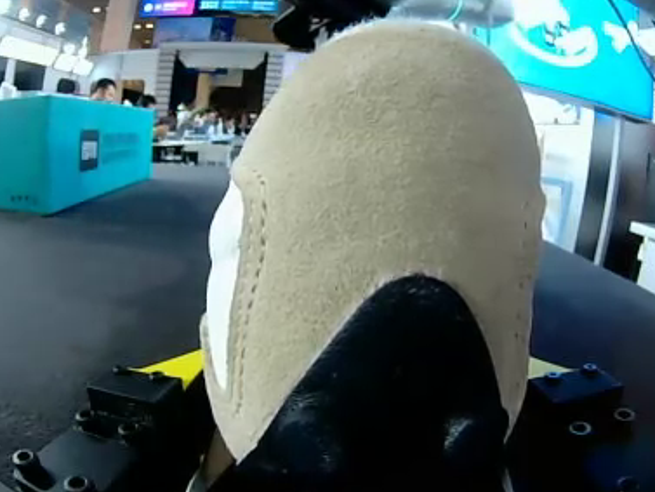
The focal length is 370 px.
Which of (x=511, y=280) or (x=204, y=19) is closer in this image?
(x=511, y=280)

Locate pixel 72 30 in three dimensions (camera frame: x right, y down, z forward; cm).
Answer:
(-528.4, -407.8, 509.3)

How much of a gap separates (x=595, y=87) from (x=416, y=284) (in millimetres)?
1830

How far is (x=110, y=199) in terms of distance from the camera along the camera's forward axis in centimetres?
45.8

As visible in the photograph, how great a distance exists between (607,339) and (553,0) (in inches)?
68.46

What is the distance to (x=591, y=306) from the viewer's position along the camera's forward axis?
237 millimetres

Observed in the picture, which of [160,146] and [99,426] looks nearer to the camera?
[99,426]

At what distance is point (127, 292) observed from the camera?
213mm

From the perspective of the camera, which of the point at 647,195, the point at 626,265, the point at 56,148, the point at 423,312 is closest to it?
the point at 423,312

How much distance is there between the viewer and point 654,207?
1.389 metres

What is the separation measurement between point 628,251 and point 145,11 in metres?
7.985

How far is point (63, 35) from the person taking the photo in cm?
503.3

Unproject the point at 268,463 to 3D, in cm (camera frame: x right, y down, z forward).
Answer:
(-1.0, 3.4, 5.0)

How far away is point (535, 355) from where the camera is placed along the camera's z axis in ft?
0.582

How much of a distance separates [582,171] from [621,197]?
288 millimetres

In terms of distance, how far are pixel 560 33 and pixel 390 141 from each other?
1785mm

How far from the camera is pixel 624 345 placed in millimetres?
177

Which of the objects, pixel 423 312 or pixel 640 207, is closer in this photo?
pixel 423 312

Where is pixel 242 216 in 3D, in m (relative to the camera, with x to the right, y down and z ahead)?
(-0.015, -0.005, 0.064)

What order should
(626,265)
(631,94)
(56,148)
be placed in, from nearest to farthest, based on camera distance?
(56,148)
(631,94)
(626,265)

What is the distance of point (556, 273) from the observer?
0.315m

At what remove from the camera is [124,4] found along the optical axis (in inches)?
205.67

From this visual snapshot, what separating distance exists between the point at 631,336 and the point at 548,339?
75 millimetres
